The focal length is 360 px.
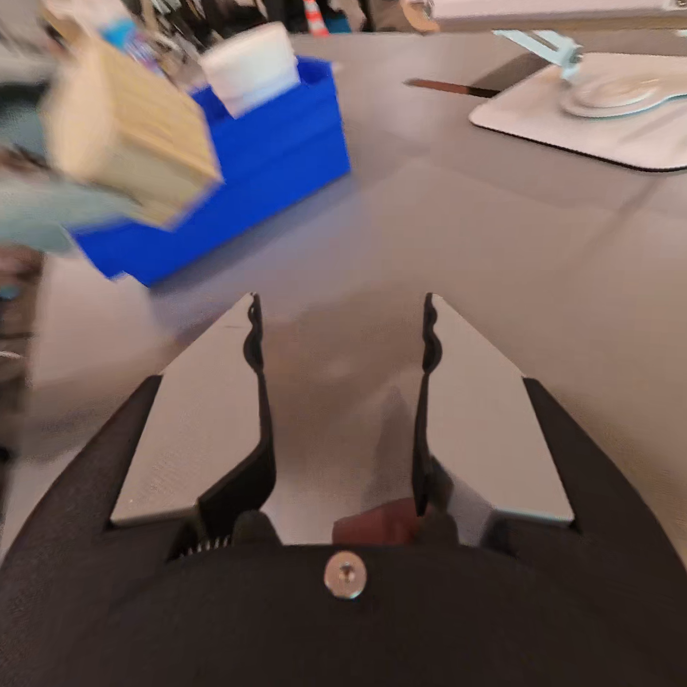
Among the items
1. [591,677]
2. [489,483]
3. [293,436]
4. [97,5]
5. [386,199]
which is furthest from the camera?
[97,5]

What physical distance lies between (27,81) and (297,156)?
238 millimetres

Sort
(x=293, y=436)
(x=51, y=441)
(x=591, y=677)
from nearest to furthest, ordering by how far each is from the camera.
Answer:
(x=591, y=677) → (x=293, y=436) → (x=51, y=441)

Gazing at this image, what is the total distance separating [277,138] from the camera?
13.37 inches

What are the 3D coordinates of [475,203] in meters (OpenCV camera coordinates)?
(0.111, -0.119, 0.297)

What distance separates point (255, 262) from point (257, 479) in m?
0.304

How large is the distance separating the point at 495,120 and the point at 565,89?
76mm

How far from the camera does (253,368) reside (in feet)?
0.334

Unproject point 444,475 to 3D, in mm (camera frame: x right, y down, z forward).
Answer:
(19, 25, 69)

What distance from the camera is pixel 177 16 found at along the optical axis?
3.990 meters

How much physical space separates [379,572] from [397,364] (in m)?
0.177

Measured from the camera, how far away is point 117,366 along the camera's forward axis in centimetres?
31.7

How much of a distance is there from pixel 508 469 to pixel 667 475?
133 mm

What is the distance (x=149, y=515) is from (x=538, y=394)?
8.5cm

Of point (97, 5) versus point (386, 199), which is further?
point (97, 5)

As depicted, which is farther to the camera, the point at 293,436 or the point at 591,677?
the point at 293,436

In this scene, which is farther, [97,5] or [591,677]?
[97,5]

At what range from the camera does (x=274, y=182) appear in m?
0.369

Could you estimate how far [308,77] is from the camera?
0.377 metres

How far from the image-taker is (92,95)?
14.4 cm

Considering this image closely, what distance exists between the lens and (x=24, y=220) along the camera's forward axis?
148 mm

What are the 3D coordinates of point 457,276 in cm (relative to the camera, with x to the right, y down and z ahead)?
(8.2, -4.9, 25.4)

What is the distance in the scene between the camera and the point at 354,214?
1.134ft
